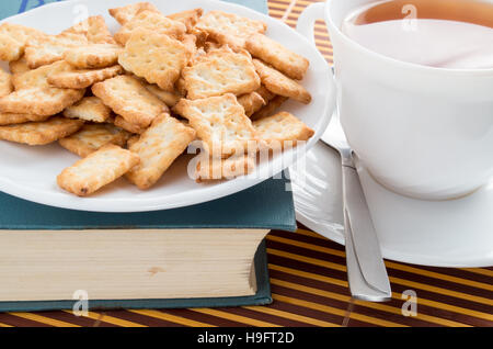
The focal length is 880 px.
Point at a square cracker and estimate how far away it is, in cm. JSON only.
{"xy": [219, 123], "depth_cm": 40.3}
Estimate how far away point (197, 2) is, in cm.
49.3
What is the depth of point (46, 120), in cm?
41.0
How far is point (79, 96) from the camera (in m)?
0.408
